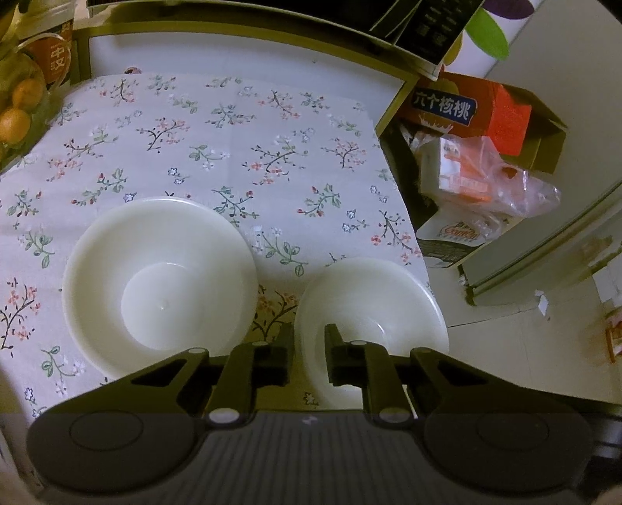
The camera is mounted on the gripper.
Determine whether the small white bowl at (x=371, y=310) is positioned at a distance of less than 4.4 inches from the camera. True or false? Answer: False.
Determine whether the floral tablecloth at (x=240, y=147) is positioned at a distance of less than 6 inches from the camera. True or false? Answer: False.
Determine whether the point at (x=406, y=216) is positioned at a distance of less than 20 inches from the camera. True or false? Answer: True.
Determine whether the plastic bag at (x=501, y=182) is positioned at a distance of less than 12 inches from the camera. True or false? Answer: False.
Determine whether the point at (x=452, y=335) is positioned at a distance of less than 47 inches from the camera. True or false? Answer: True.
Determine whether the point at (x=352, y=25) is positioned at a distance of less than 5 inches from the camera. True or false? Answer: False.
